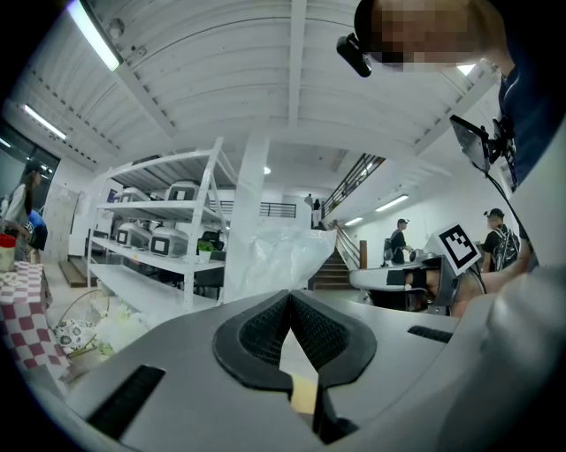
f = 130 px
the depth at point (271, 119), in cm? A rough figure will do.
151
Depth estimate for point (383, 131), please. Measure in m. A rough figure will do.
1.44
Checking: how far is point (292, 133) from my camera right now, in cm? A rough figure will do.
153
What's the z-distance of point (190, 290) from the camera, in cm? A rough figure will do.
67
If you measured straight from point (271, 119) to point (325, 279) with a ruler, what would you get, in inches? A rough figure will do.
137
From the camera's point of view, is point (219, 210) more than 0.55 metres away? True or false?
True.
